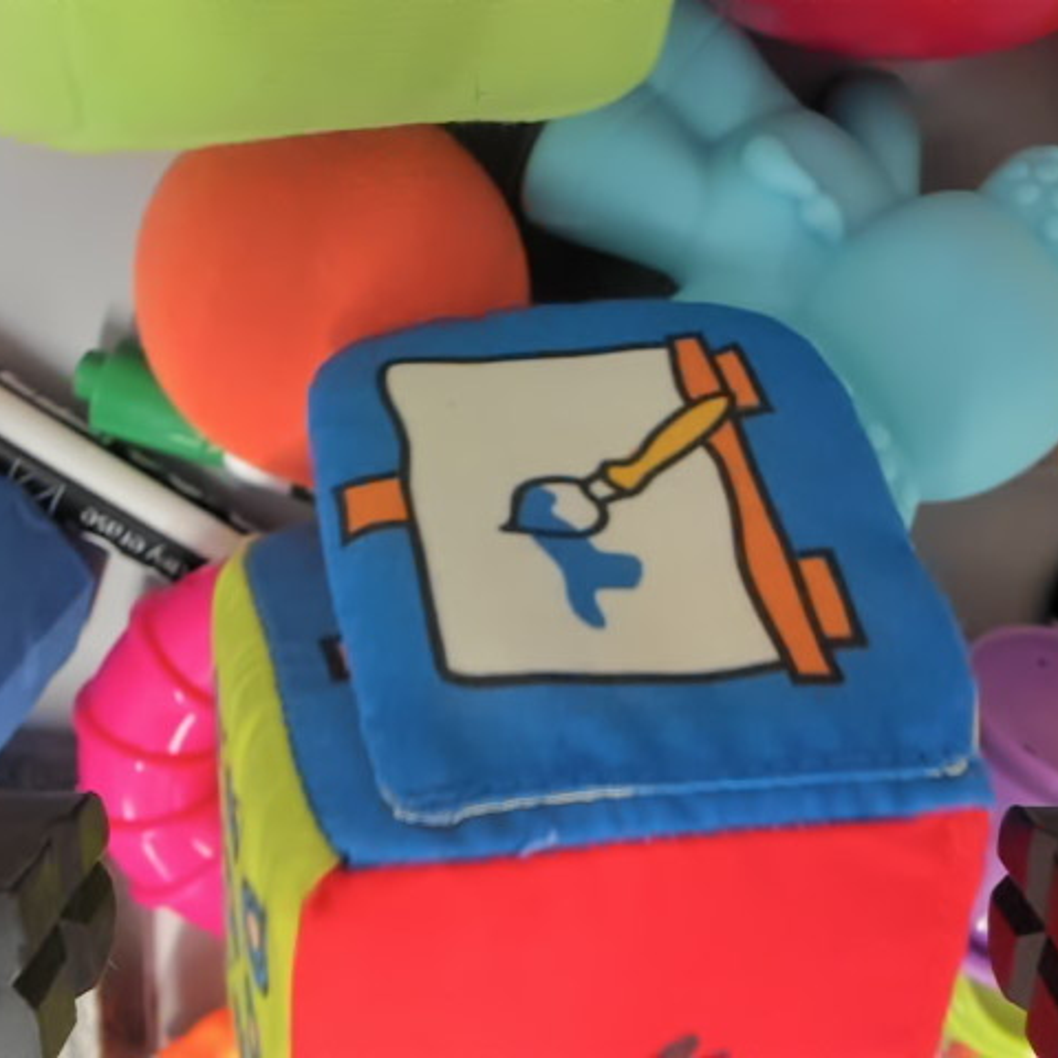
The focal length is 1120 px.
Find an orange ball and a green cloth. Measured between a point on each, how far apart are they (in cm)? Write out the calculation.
Orange ball: at (289, 252), depth ≈ 15.0 cm
Green cloth: at (78, 76), depth ≈ 10.9 cm
Difference in the image plane ≈ 1.2 cm
Depth difference = 15.0 - 10.9 = 4.1 cm
Total distance = √(difference in the image plane² + depth difference²) = √(1.2² + 4.1²) = 4.3 cm
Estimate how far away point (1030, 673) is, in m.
0.193
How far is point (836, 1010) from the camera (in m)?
0.123
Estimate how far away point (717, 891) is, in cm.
11.1
